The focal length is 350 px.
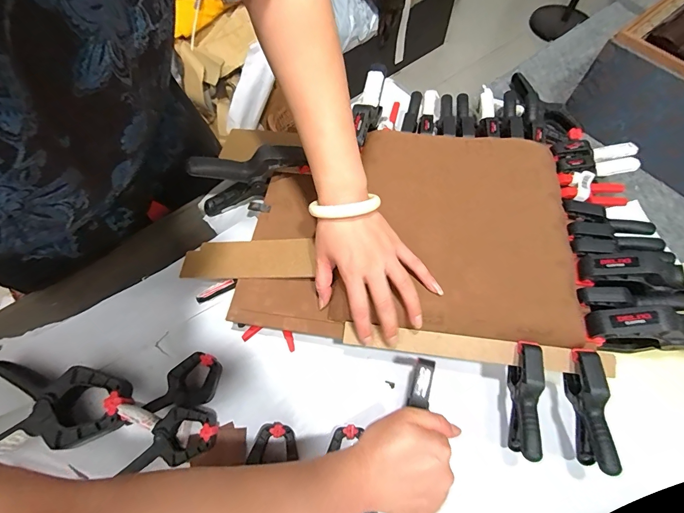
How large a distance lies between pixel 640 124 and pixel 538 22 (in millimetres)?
2008

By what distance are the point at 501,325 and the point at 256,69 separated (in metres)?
1.13

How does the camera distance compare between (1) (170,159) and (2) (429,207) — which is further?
(1) (170,159)

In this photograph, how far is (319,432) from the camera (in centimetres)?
42.4

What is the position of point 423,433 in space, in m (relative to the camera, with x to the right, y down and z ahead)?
(0.078, 0.168, 0.333)

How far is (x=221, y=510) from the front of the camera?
25.7cm

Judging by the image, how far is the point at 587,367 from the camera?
1.174 ft

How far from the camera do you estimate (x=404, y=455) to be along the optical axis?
32.4 centimetres

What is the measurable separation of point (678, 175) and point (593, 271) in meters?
0.32

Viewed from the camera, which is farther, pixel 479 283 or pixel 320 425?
pixel 320 425

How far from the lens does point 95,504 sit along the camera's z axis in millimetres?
225

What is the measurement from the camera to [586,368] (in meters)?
0.36

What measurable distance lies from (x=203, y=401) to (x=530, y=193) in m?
0.49

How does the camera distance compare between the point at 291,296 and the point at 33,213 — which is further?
the point at 291,296

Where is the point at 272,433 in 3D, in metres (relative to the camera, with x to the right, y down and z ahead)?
(-0.080, 0.204, 0.404)

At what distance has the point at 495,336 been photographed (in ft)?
1.26

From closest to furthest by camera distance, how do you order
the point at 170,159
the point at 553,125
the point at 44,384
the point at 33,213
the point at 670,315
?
the point at 33,213 < the point at 670,315 < the point at 44,384 < the point at 170,159 < the point at 553,125

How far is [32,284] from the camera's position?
0.53 m

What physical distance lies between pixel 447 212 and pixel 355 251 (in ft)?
0.50

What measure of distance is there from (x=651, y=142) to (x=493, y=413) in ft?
1.63

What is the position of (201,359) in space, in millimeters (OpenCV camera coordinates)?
(-174, 127, 433)

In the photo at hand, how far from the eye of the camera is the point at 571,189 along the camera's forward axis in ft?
1.56

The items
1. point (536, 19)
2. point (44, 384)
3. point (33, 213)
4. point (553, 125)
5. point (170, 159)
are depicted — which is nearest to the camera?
point (33, 213)
